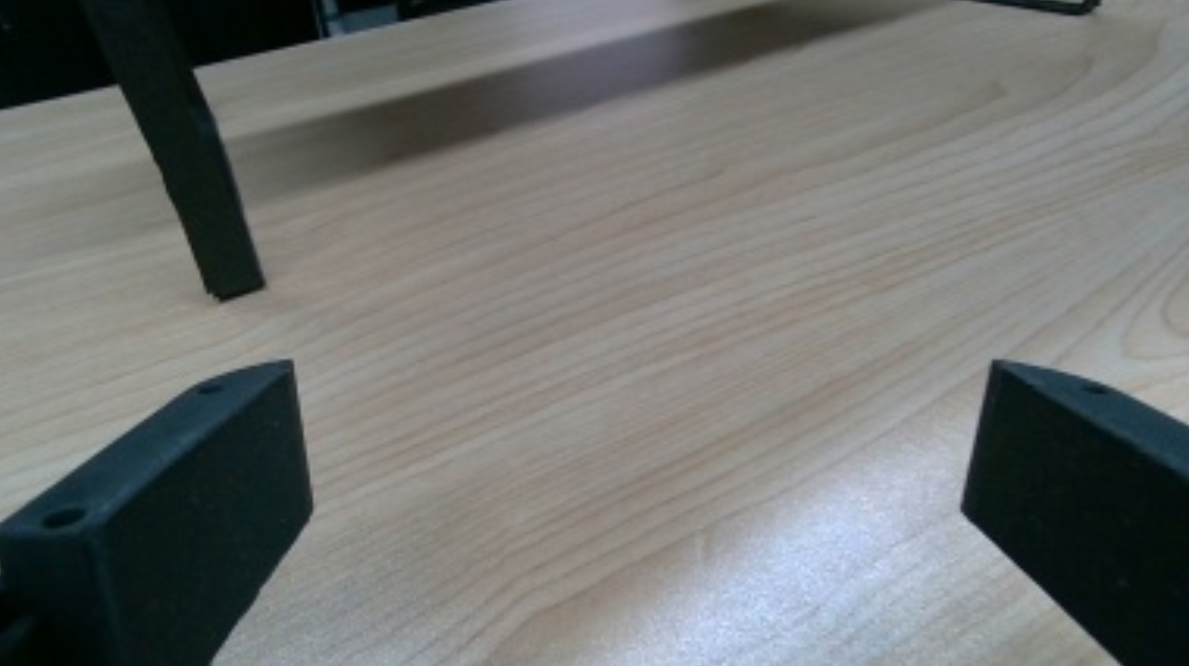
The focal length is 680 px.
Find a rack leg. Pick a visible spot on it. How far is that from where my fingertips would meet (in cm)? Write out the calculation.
Where the fingertips would meet: pixel (624, 389), depth ≈ 11.4 cm
Rack leg: pixel (186, 142), depth ≈ 23.3 cm
Forward = object depth - fingertip depth = 23.3 - 11.4 = 11.9 cm
Right of the fingertips ≈ -14.1 cm
Down from the fingertips ≈ -7.7 cm
Straight-line distance = sqrt(forward^2 + right^2 + down^2) = sqrt(11.9^2 + (-14.1)^2 + (-7.7)^2) = 20.0 cm
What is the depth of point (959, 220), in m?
0.271
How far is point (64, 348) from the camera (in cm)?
26.0
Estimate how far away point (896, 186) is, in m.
0.298
